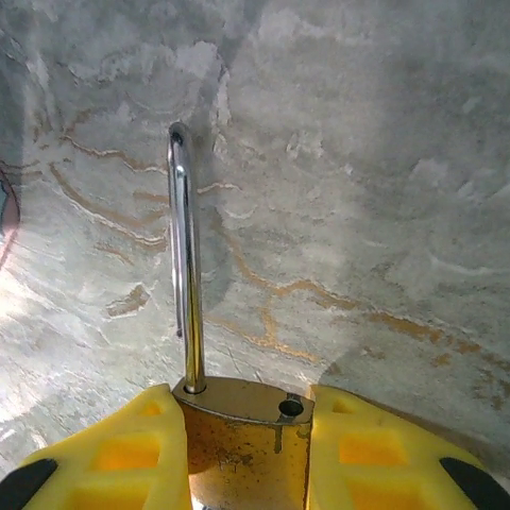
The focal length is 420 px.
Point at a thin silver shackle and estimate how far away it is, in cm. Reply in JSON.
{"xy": [182, 175], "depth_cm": 8.4}
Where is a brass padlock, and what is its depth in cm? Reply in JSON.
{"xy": [253, 435], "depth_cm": 7.3}
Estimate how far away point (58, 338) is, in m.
0.164
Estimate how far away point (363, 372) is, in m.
0.084
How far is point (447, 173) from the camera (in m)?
0.064
